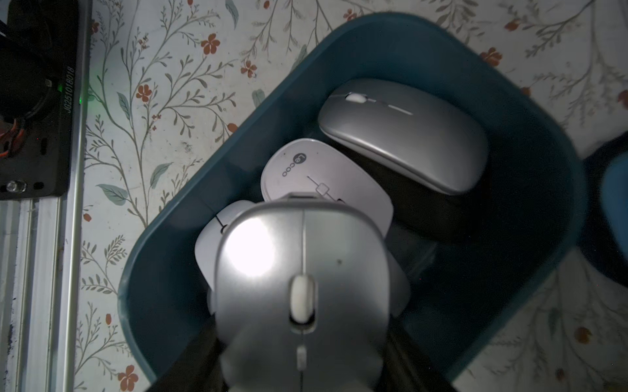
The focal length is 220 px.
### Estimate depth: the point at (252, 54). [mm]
205

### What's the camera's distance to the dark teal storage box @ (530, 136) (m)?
0.121

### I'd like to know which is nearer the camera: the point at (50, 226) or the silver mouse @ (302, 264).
silver mouse @ (302, 264)

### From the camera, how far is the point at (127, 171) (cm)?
20.5

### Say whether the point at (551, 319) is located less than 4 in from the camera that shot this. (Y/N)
N

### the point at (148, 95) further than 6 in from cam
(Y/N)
Y

